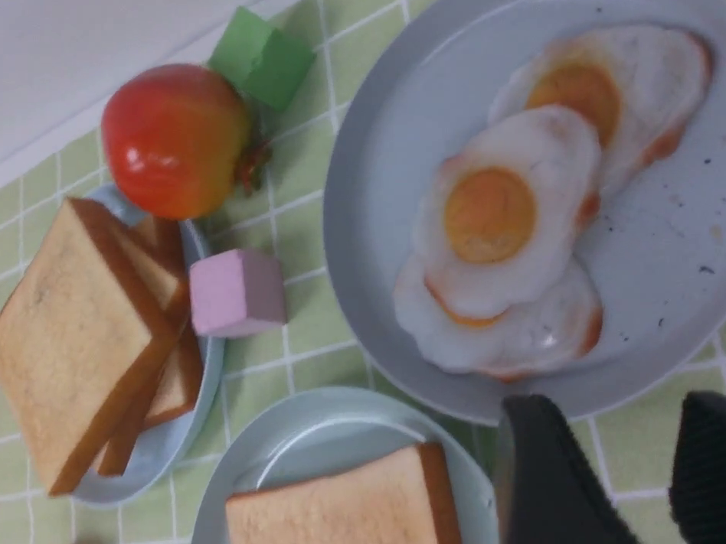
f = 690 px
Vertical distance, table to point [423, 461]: 2.1 centimeters
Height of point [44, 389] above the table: 5.1 centimeters
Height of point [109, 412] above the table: 4.6 centimeters
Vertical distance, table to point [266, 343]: 0.0 centimeters
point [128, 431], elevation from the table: 2.7 centimeters
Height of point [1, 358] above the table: 5.1 centimeters
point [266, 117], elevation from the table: 0.0 centimeters
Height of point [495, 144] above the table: 1.6 centimeters
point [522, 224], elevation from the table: 1.9 centimeters
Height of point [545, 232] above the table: 1.8 centimeters
